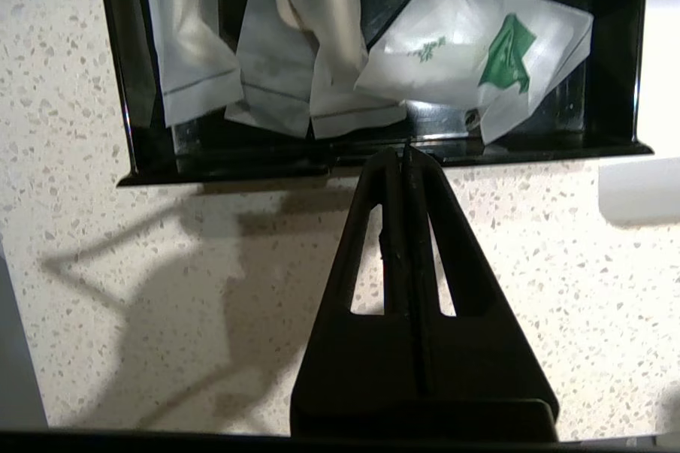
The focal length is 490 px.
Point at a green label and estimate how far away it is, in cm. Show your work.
Pixel: (504, 72)
Opposite edges: (503, 88), (518, 20)
Span in pixels = √((518 - 503)² + (88 - 20)²) = 70 px
Actual span ≈ 2.7 cm
Depth = focal length × actual span / span in pixels = 490 × 2.7 / 70 = 18.9 cm
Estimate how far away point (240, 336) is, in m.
0.27
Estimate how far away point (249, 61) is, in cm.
22.1
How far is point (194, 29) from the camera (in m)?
0.21
